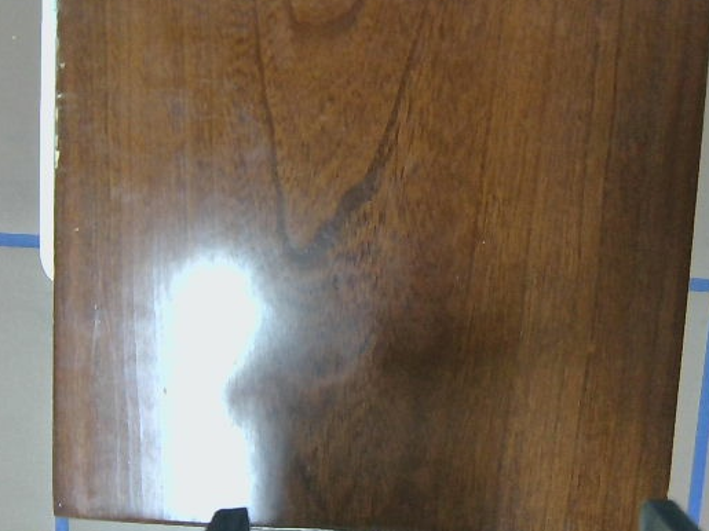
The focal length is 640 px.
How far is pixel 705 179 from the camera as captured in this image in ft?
1.50

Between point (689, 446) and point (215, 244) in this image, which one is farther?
point (689, 446)

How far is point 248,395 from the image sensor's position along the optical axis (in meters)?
0.27

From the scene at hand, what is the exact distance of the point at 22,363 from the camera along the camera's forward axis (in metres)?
0.49

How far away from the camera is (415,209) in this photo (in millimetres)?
261

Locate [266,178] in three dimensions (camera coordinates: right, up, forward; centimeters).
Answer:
(-3.6, 3.5, 26.3)

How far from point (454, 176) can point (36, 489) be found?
42.7cm

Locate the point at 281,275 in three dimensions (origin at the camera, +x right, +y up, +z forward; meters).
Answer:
(-0.030, -0.004, 0.265)

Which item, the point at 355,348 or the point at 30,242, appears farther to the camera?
the point at 30,242

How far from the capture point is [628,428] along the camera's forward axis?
0.852 feet

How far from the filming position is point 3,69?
484 mm

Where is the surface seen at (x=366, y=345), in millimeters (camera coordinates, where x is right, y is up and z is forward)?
(5, -34, 265)

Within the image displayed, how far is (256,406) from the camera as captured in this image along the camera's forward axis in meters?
0.27

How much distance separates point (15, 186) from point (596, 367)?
0.43m

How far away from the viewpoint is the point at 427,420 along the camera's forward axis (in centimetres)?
26.5

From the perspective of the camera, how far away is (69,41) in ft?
0.86

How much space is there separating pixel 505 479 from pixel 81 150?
22.1 centimetres

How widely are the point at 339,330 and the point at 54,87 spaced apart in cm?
15.0

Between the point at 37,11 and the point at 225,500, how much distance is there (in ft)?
1.29

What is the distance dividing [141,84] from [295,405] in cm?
14.4

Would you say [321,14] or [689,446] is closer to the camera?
[321,14]
